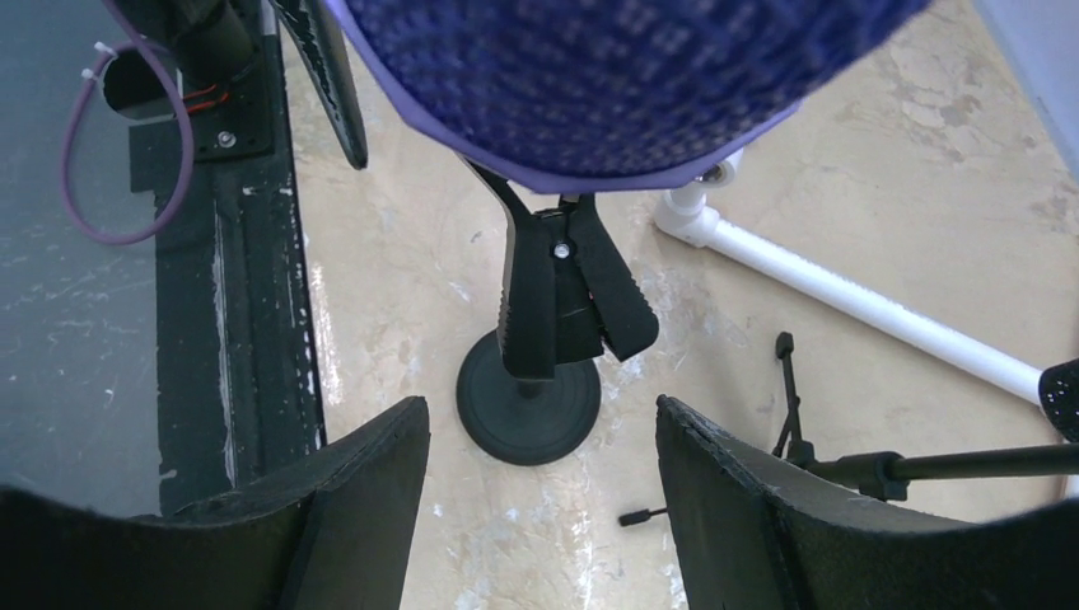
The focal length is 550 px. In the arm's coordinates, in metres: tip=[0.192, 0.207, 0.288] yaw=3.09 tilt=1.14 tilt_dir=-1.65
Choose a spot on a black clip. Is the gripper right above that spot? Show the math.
Black clip: pixel (574, 305)
Going straight down, the gripper lands at: (523, 468)
Error right in the image ~ 0.006 m
Error up in the image ~ 0.021 m
Image right, in the arm's axes = (cos(yaw), sin(yaw)) = (cos(3.09), sin(3.09)) = (-0.999, 0.052)
Image up, in the arm's axes = (-sin(yaw), cos(yaw)) = (-0.052, -0.999)
Move = error right * image right + error up * image up = 0.006 * (-0.999, 0.052) + 0.021 * (-0.052, -0.999) = (-0.007, -0.021) m
Target = tip + move = (0.192, 0.207) + (-0.007, -0.021) = (0.185, 0.186) m
Length of the move = sqrt((-0.007)**2 + (-0.021)**2) = 0.022 m
Lined up (within 0.02 m)? 0.022 >= 0.02, so no
